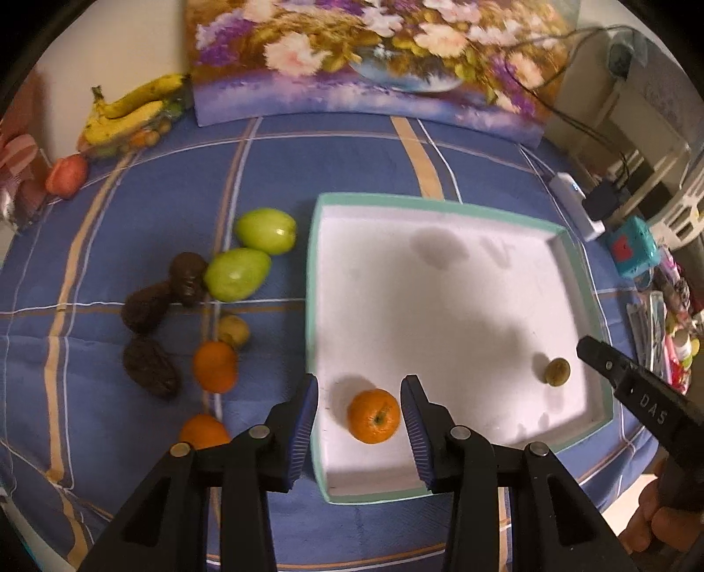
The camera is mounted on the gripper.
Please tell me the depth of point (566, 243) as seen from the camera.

24.3 centimetres

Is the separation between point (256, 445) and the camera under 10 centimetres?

yep

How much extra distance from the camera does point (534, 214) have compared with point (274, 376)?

9.7 centimetres

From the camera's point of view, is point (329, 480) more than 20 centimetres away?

nope

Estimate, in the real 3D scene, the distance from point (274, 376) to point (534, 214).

35.1 centimetres

